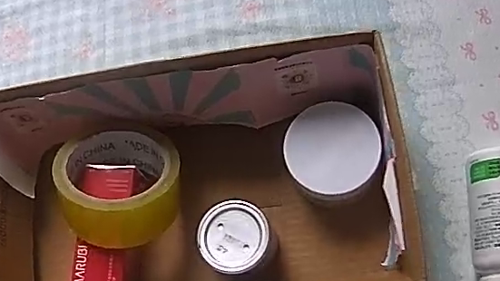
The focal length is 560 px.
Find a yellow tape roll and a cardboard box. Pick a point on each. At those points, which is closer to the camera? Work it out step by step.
Yellow tape roll: pixel (124, 223), depth ≈ 38.0 cm
Cardboard box: pixel (225, 109), depth ≈ 42.2 cm
Comparison: 38.0 < 42.2
Closer: yellow tape roll
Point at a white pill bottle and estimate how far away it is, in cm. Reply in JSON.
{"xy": [497, 174], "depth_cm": 34.7}
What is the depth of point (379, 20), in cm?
44.9
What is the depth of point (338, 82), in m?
0.40
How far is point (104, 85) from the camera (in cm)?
39.8
